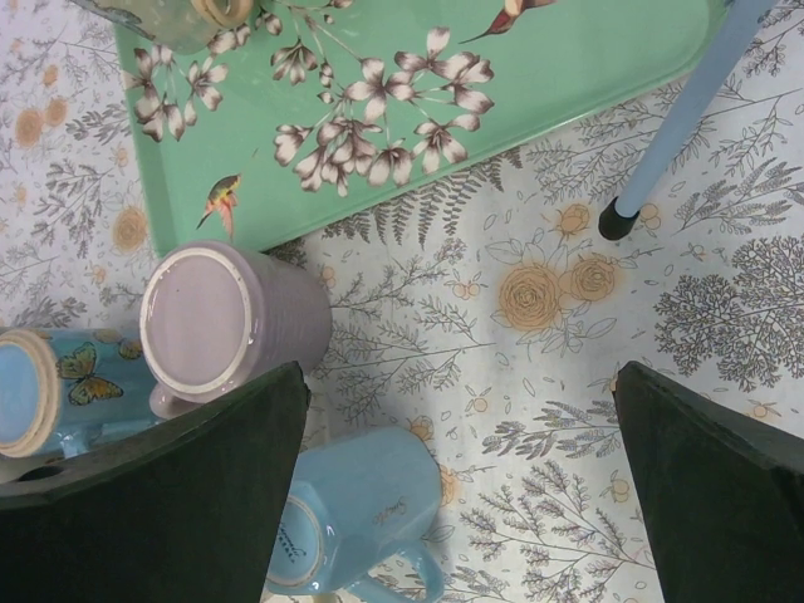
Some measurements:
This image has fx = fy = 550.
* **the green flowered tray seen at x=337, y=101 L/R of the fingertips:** left
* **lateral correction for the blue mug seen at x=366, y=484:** left
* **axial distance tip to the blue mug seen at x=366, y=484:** 3.8cm
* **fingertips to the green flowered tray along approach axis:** 29.4cm
